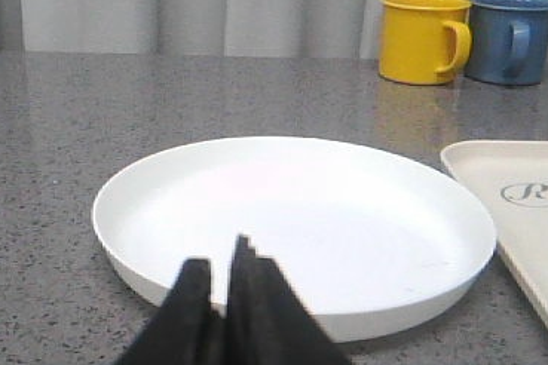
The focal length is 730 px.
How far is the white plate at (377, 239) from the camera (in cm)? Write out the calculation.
Physical size: about 17.8 cm
Edges: (99, 193), (480, 269)
Size in pixels = sqrt((480 - 99)^2 + (269 - 193)^2) = 389 px
Distance = focal length * physical size / size in pixels = 730 * 17.8 / 389 = 33.4 cm
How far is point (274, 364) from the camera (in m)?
0.080
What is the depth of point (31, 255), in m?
0.337
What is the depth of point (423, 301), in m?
0.268
